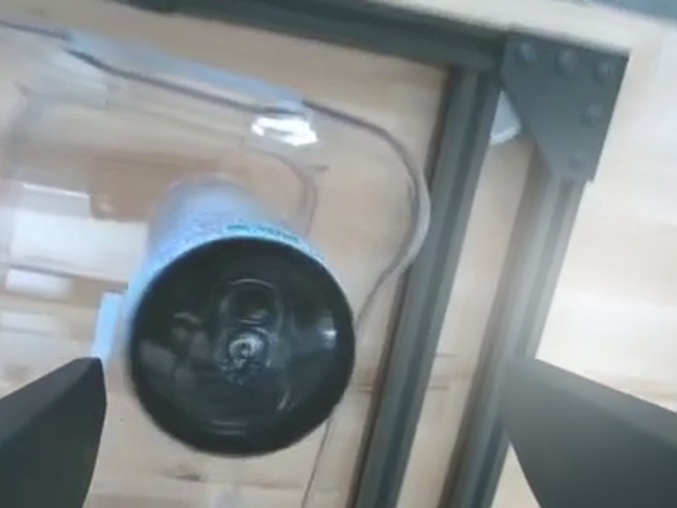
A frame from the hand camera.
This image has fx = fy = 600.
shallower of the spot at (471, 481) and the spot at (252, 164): the spot at (252, 164)
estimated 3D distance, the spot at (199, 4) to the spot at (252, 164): 0.073m
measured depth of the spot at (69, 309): 0.277m
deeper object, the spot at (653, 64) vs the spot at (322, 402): the spot at (653, 64)
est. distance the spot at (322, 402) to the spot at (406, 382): 0.184m
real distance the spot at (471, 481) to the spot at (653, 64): 0.232m
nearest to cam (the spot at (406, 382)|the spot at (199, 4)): the spot at (199, 4)
